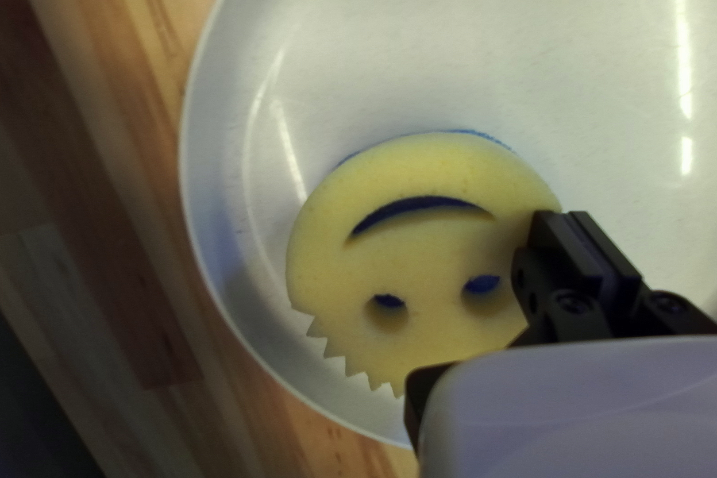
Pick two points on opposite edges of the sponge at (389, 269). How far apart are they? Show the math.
True size ≈ 9.7 cm
Edges: (300, 311), (553, 194)
Size in the image = √((553 − 300)² + (311 − 194)²) = 279 px
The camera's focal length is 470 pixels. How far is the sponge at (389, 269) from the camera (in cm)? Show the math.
Distance = focal length × true size / size in the image = 470 × 9.7 / 279 = 16.3 cm
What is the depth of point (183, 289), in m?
0.222
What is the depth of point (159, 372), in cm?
24.1
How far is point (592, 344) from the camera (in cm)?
8.0
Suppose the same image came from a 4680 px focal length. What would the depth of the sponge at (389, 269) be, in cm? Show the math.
Distance = focal length × true size / size in the image = 4680 × 9.7 / 279 = 162.7 cm
